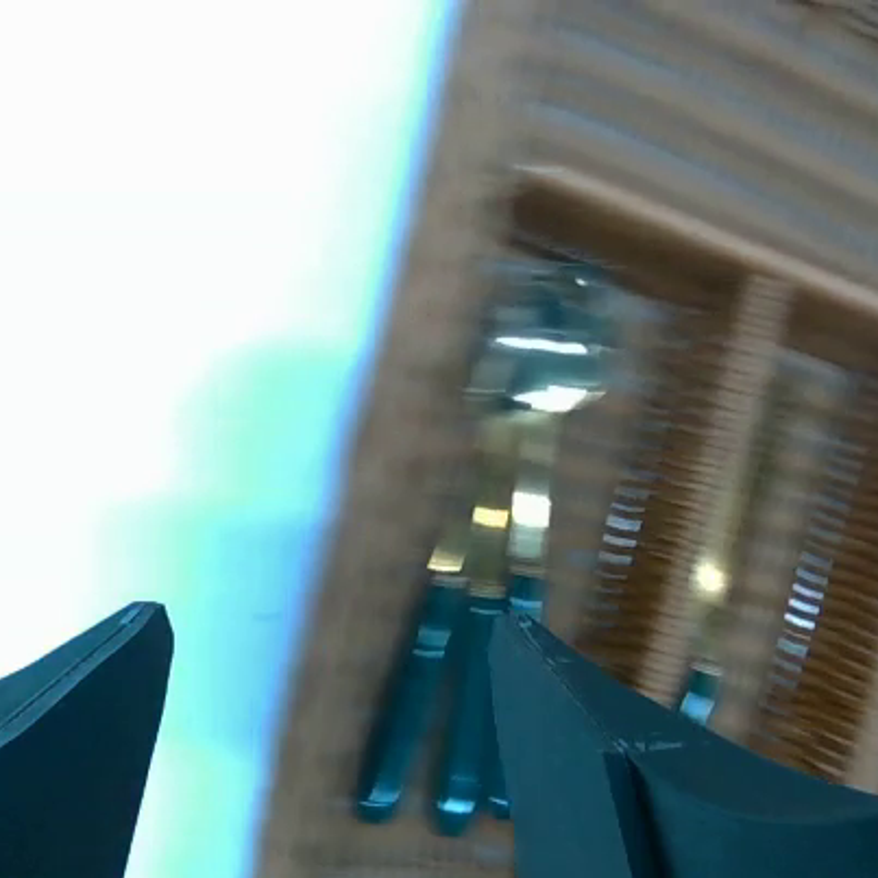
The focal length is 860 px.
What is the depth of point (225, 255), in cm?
26.2
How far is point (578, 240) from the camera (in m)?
0.257
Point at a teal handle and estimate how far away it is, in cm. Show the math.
Location: (404, 720)
Opposite edges: (365, 820), (456, 580)
Apparent size = √((456 - 365)² + (820 - 580)²) = 257 px
Physical size ≈ 8.4 cm
Depth = focal length × physical size / apparent size = 860 × 8.4 / 257 = 28.1 cm
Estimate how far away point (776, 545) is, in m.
0.319
